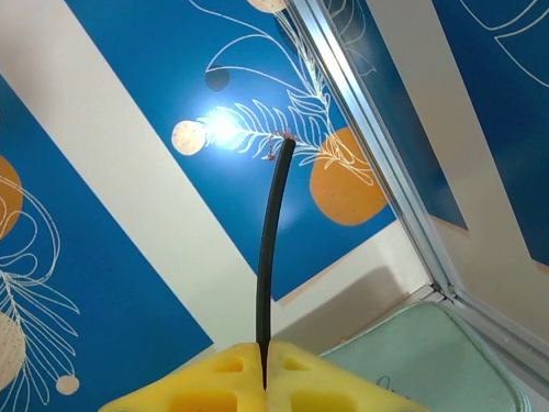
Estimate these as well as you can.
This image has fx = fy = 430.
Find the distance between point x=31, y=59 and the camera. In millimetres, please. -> 556 millimetres
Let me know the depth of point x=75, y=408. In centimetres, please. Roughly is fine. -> 69 centimetres
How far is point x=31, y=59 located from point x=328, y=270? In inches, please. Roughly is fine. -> 21 inches
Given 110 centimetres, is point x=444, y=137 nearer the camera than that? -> yep
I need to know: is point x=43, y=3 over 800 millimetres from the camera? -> nope
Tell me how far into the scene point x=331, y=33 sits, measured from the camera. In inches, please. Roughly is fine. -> 24 inches
